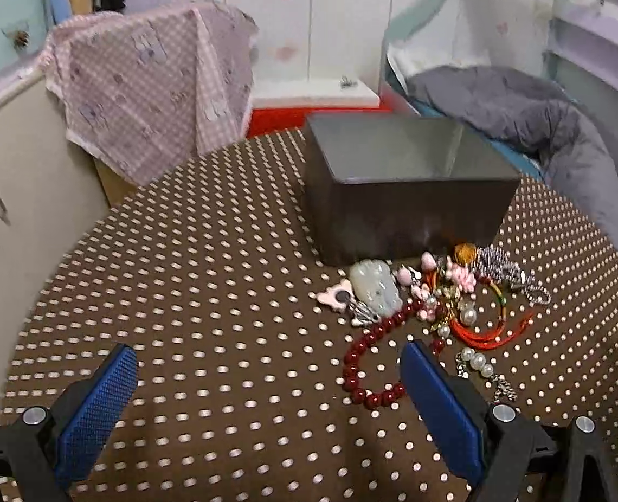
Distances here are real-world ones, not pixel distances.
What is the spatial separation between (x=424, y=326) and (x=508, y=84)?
5.075ft

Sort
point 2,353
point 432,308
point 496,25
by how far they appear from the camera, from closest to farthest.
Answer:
point 432,308 → point 2,353 → point 496,25

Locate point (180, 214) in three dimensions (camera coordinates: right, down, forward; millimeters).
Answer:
(-104, -30, 257)

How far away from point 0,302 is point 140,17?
0.843 m

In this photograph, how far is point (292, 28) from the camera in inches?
52.84

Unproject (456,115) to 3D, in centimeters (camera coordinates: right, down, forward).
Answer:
(58.2, -51.4, 113.3)

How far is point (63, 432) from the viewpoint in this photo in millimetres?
54

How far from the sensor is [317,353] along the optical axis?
0.178 meters

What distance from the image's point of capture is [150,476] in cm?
11.9

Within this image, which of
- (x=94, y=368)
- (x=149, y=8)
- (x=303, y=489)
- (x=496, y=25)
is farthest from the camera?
(x=496, y=25)

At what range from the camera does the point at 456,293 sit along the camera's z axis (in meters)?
0.209

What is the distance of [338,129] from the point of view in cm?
22.4

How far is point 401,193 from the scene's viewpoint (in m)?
0.188

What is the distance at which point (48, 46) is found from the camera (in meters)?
0.597

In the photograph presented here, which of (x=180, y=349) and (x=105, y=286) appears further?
(x=105, y=286)

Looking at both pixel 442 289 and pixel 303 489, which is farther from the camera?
pixel 442 289

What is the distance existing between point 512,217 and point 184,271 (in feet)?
0.949

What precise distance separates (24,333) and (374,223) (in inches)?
9.71

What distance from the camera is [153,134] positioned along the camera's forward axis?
87.2 centimetres

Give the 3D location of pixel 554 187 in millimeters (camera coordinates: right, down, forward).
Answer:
(749, -186, 798)

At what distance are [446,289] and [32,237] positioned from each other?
888 mm

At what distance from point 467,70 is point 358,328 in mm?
1593

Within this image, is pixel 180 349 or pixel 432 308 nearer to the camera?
pixel 180 349
